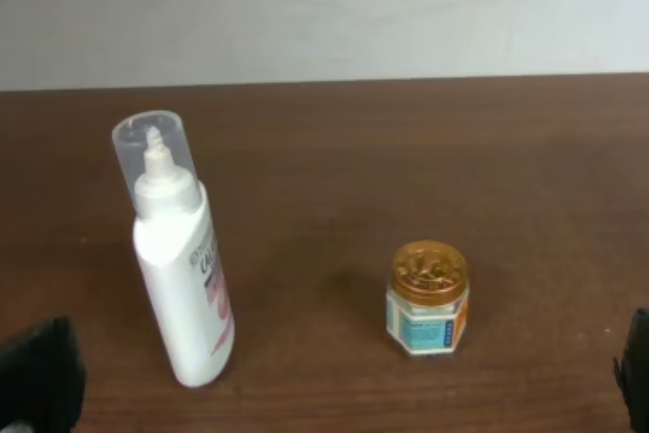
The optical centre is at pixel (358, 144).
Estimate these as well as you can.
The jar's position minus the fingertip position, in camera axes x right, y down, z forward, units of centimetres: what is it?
[3.7, 3.7, 18.4]
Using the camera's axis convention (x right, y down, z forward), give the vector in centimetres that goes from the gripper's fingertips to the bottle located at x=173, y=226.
[-7.8, 0.2, 14.4]
